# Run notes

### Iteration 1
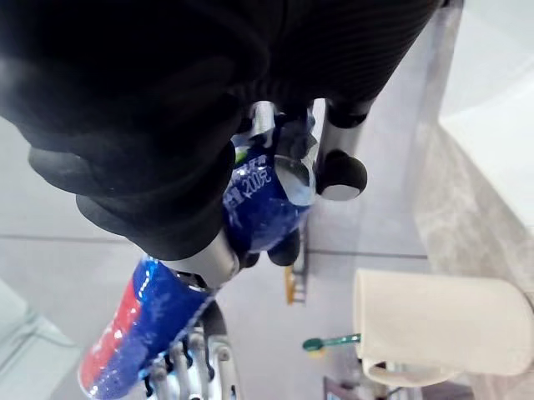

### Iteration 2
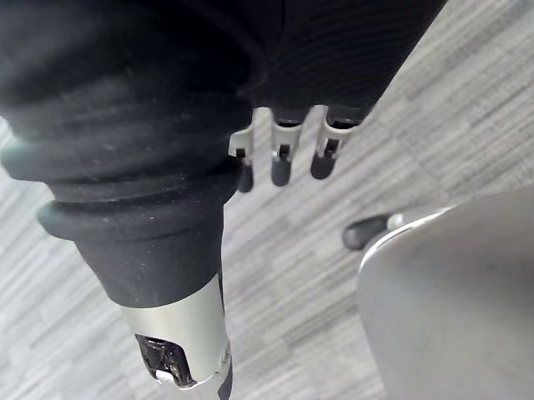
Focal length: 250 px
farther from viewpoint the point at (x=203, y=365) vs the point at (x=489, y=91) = The point at (x=489, y=91)
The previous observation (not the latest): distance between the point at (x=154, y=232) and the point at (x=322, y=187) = 0.083 m
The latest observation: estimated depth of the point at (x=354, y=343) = 0.485 m
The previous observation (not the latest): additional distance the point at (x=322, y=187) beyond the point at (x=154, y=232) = 0.054 m
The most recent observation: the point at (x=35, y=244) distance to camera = 0.739 m
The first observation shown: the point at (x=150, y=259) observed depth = 0.119 m
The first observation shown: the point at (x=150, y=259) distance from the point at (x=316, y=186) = 0.085 m
